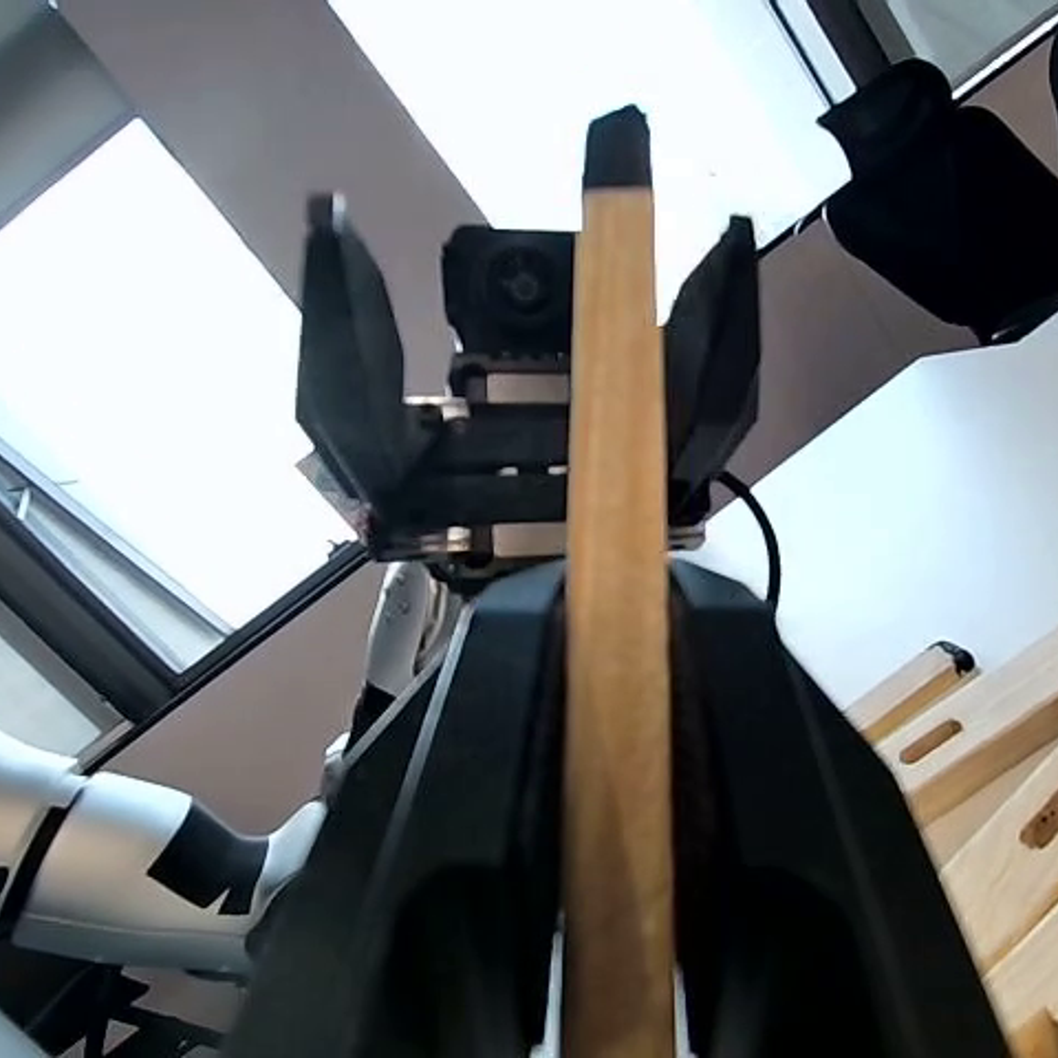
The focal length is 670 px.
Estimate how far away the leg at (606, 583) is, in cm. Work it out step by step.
True size ≈ 1.2 cm
Edge pixels: (565, 583), (666, 583)
Size in the image = 666 - 565 = 101 px
Depth = focal length · true size / size in the image = 670 · 1.2 / 101 = 8.0 cm
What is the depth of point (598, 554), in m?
0.08
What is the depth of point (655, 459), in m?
0.09
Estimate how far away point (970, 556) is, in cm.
43.9
